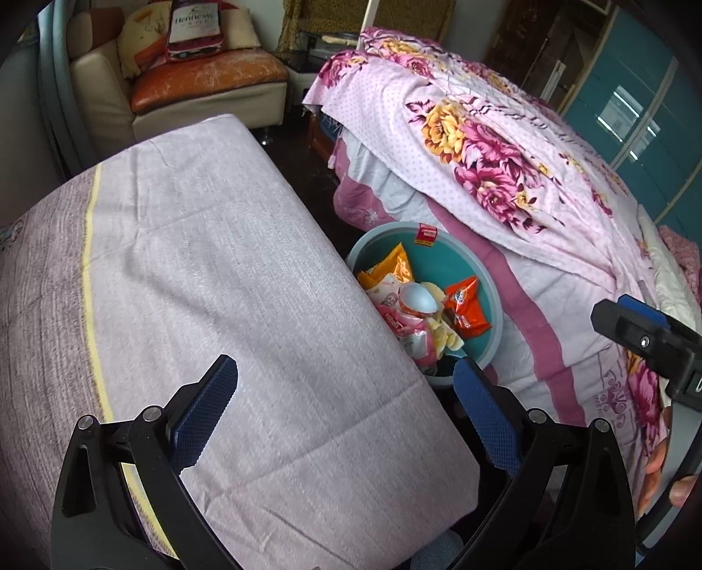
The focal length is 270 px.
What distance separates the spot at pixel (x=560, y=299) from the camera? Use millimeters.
Roughly 310 millimeters from the viewpoint.
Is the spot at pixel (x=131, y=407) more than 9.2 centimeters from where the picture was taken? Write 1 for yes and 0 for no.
1
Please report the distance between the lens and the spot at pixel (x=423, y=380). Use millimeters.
I'd estimate 215 millimeters.
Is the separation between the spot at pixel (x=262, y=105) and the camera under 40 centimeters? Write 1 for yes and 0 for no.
0
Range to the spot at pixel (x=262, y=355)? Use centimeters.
Approximately 19.7 centimeters.
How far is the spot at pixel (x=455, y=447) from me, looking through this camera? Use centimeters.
Maybe 18.7 centimeters.
